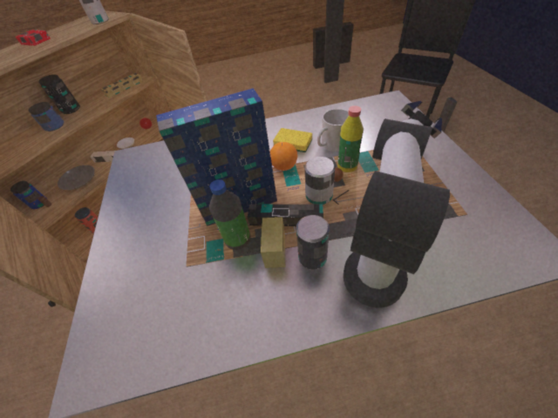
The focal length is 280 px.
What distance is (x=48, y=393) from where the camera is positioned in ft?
4.390

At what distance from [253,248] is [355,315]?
0.888 feet

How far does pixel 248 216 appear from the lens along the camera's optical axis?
26.85 inches

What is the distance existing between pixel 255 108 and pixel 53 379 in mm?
1723

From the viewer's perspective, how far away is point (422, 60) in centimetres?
215.4

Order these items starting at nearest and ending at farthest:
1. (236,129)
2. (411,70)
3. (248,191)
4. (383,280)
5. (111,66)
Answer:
(383,280)
(236,129)
(248,191)
(111,66)
(411,70)

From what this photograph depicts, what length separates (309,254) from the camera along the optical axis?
0.566 metres

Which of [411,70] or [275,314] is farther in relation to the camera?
[411,70]

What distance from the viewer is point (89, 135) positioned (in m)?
1.473

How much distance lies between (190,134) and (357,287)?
44.0cm

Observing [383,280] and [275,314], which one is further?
[275,314]

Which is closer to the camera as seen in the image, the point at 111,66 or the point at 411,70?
the point at 111,66

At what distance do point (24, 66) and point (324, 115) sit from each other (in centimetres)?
129.1

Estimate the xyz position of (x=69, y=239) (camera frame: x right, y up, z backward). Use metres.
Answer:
(-1.180, -0.169, -1.550)

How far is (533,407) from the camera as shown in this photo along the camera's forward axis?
113.9cm

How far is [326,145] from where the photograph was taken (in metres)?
0.867

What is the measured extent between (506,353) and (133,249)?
1626 millimetres

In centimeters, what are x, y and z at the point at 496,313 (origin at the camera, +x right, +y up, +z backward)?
(108.6, -52.5, -137.6)

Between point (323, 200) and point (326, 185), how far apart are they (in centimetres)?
5.6

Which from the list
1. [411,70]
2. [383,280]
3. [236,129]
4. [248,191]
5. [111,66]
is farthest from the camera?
[411,70]

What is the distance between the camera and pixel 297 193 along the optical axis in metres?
0.766

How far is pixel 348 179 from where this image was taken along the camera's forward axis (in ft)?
2.564

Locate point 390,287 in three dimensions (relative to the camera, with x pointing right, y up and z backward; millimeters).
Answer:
(219, -155, -542)
